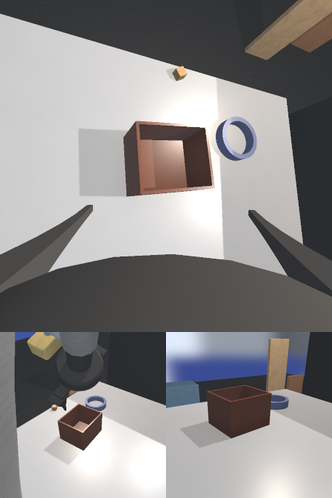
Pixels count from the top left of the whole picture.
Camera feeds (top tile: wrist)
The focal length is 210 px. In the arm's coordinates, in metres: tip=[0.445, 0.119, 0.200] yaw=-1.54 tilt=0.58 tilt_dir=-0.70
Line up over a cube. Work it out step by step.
Cube: at (179, 73)
Spot straight below the gripper: (110, 205)
Error right in the picture ~ 0.110 m
Error up in the picture ~ 0.270 m
Picture right, in the arm's axes = (cos(yaw), sin(yaw)) = (cos(-1.54), sin(-1.54)) = (0.031, -1.000)
Picture up, in the arm's axes = (-sin(yaw), cos(yaw)) = (1.000, 0.031)
Move = error right * picture right + error up * picture up = 0.110 * (0.031, -1.000) + 0.270 * (1.000, 0.031) = (0.273, -0.102) m
New position = tip + move = (0.445, 0.119) + (0.273, -0.102) = (0.718, 0.017) m
Length of the move = sqrt(0.273**2 + (-0.102)**2) = 0.291 m
Lined up to begin with (within 0.02 m)? 0.291 >= 0.02, so no
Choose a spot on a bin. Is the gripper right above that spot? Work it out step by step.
Bin: at (167, 158)
Spot straight below the gripper: (110, 205)
Error right in the picture ~ 0.098 m
Error up in the picture ~ 0.092 m
Picture right, in the arm's axes = (cos(yaw), sin(yaw)) = (cos(-1.54), sin(-1.54)) = (0.031, -1.000)
Picture up, in the arm's axes = (-sin(yaw), cos(yaw)) = (1.000, 0.031)
Move = error right * picture right + error up * picture up = 0.098 * (0.031, -1.000) + 0.092 * (1.000, 0.031) = (0.095, -0.095) m
New position = tip + move = (0.445, 0.119) + (0.095, -0.095) = (0.540, 0.024) m
Length of the move = sqrt(0.095**2 + (-0.095)**2) = 0.134 m
Lined up (within 0.02 m)? 0.134 >= 0.02, so no
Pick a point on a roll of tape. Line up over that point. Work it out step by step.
Roll of tape: at (246, 133)
Spot straight below the gripper: (110, 205)
Error right in the picture ~ 0.293 m
Error up in the picture ~ 0.175 m
Picture right, in the arm's axes = (cos(yaw), sin(yaw)) = (cos(-1.54), sin(-1.54)) = (0.031, -1.000)
Picture up, in the arm's axes = (-sin(yaw), cos(yaw)) = (1.000, 0.031)
Move = error right * picture right + error up * picture up = 0.293 * (0.031, -1.000) + 0.175 * (1.000, 0.031) = (0.184, -0.288) m
New position = tip + move = (0.445, 0.119) + (0.184, -0.288) = (0.629, -0.169) m
Length of the move = sqrt(0.184**2 + (-0.288)**2) = 0.342 m
Lined up to begin with (within 0.02 m)? 0.342 >= 0.02, so no
